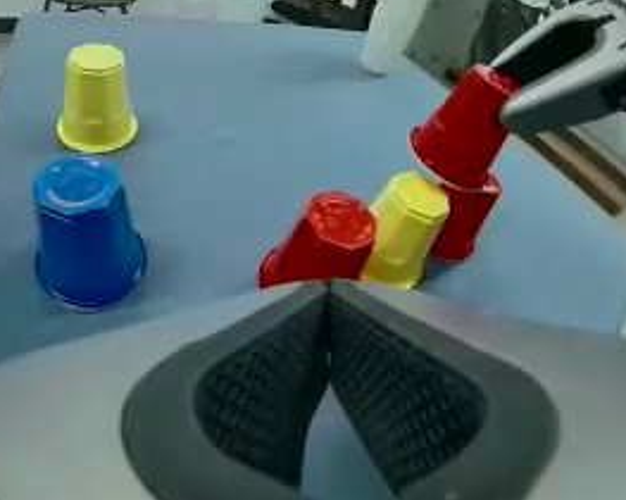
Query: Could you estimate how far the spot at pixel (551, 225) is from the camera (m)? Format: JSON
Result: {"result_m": 0.429}
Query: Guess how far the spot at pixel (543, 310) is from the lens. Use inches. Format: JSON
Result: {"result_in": 13.1}
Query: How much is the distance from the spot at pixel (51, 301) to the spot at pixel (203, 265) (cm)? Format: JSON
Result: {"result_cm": 10.5}
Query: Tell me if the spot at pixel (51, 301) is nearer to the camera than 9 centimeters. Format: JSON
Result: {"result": false}
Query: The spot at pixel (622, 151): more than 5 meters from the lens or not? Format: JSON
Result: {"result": false}
